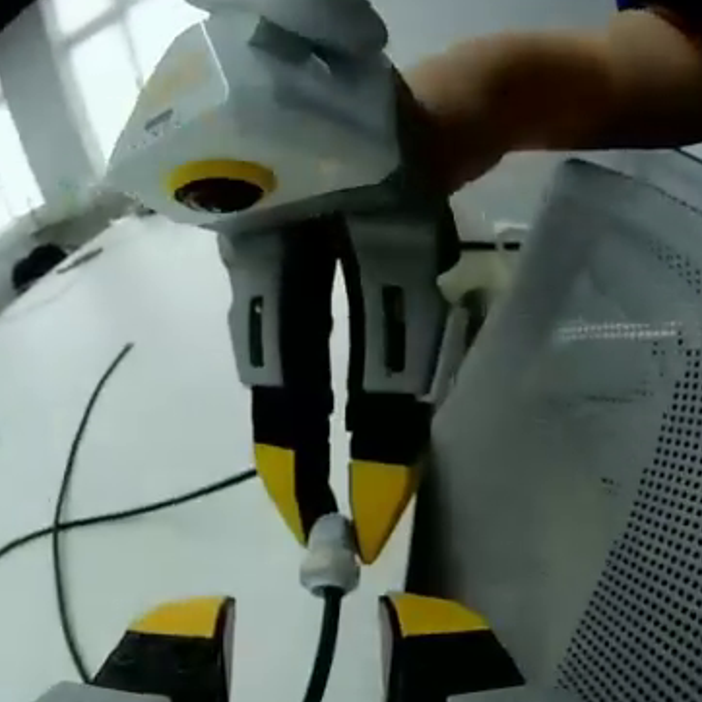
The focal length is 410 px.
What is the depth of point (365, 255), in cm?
11.4
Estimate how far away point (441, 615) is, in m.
0.09
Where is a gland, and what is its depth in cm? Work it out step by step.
Pixel: (328, 555)
Endpoints: (305, 553), (357, 553)
Apparent span = 357 - 305 = 52 px
Real span ≈ 1.8 cm
Distance from the camera = focal length · real span / apparent span = 410 · 1.8 / 52 = 14.2 cm
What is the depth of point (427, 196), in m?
0.10
